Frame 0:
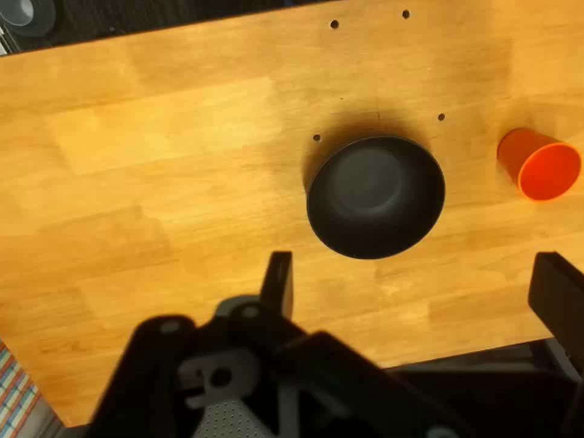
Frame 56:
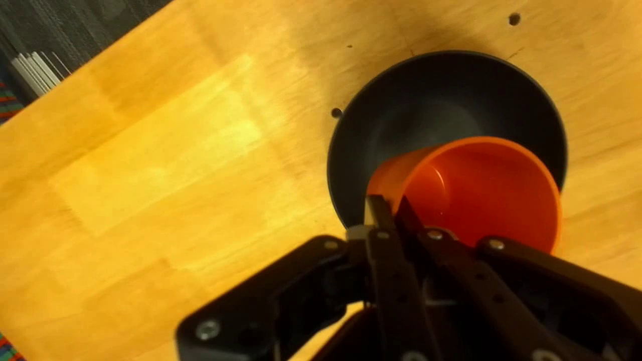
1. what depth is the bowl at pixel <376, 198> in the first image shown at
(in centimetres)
60.0
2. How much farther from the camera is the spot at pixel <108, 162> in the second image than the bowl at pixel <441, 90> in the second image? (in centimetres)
8.2
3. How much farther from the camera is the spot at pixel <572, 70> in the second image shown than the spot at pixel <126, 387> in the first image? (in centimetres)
20.9
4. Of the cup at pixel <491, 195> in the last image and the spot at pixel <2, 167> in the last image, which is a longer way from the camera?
spot at pixel <2, 167> in the last image
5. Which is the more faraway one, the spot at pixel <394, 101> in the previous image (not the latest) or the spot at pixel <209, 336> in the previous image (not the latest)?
spot at pixel <394, 101> in the previous image (not the latest)
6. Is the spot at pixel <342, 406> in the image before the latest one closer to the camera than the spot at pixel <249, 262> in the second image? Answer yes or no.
Yes
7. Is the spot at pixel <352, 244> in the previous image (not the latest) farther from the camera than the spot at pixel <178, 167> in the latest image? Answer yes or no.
Yes
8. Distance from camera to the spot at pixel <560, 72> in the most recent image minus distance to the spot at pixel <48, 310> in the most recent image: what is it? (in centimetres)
-16.4
